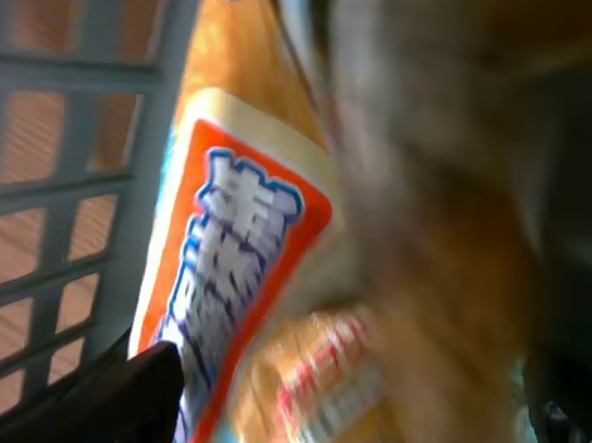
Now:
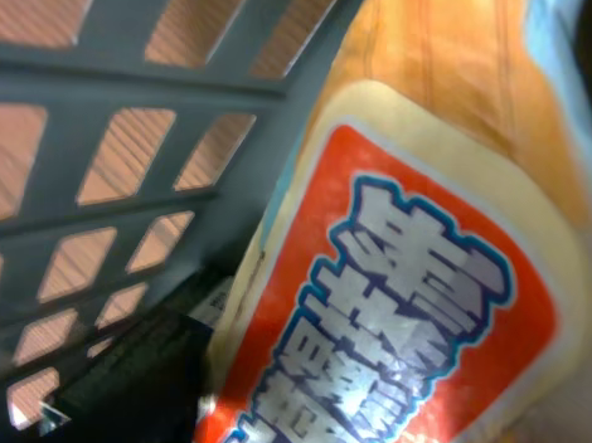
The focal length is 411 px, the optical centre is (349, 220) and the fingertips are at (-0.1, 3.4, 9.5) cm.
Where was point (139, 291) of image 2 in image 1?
[79, 345]
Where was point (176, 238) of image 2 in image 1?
[94, 290]
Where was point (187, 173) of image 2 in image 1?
[77, 239]
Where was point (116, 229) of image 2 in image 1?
[33, 298]
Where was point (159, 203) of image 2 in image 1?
[61, 273]
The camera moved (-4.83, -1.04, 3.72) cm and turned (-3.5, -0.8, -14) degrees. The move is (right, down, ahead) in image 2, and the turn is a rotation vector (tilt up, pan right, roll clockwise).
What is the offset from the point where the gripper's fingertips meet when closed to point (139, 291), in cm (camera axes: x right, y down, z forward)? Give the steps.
Match in image 1: (79, 345)
Lens distortion: small
Corrected for the turn = (79, 345) rotated by (3.5, 0.8, 14) degrees = (71, 251)
Parallax in x = 71 - 139 = -68 px
Pixels from centre = 71 - 349 = -278 px
Depth = (focal length · move right - pixels from centre · move ahead) / parallax = (411 · (-4.83) - (-278) · 3.72) / (-68) = (-1985.13 - (-1034.16)) / (-68) = -950.97 / (-68) = 14.0 cm
Right of the camera = (x - centre x) · depth / focal length = (139 - 349) · 14.0 / 411 = -7.2 cm
Down from the camera = (y - centre y) · depth / focal length = (291 - 220) · 14.0 / 411 = 2.4 cm
From the fingertips = (right, down, depth) - fingertips = (-7.2, 2.4, 14.0) - (-0.1, 3.4, 9.5) = (-7.1, -1.0, 4.5) cm
Between the fingers? no
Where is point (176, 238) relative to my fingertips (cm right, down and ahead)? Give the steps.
Match in image 1: (94, 290)
Lens distortion: small
Corrected for the turn = (94, 290) rotated by (3.5, 0.8, 14) degrees = (97, 202)
Parallax in x = 97 - 176 = -79 px
Pixels from centre = 97 - 349 = -252 px
Depth = (focal length · move right - pixels from centre · move ahead) / parallax = (411 · (-4.83) - (-252) · 3.72) / (-79) = (-1985.13 - (-937.44)) / (-79) = -1047.69 / (-79) = 13.3 cm
Right of the camera = (x - centre x) · depth / focal length = (176 - 349) · 13.3 / 411 = -5.6 cm
Down from the camera = (y - centre y) · depth / focal length = (238 - 220) · 13.3 / 411 = 0.6 cm
From the fingertips = (right, down, depth) - fingertips = (-5.6, 0.6, 13.3) - (-0.1, 3.4, 9.5) = (-5.5, -2.8, 3.8) cm
Between the fingers? no
